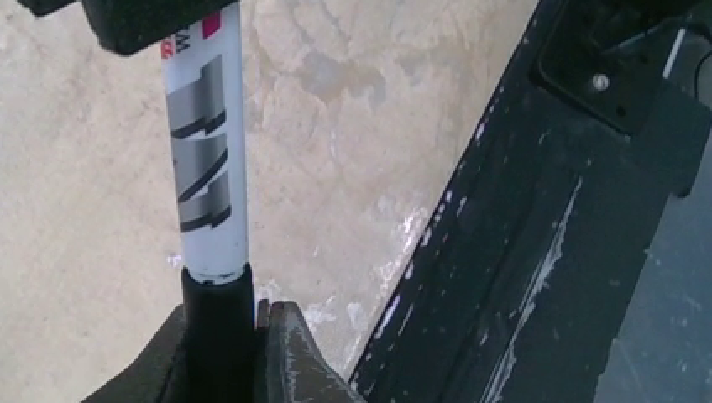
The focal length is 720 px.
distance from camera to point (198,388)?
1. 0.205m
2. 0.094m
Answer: 2
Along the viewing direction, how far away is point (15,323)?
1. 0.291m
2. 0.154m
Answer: 1
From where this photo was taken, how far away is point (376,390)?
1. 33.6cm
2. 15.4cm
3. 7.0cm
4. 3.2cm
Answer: 1
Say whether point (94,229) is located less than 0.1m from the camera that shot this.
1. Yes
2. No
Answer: 2
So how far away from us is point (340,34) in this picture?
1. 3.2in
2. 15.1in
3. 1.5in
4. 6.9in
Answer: 2
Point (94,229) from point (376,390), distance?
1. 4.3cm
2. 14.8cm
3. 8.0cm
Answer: 2
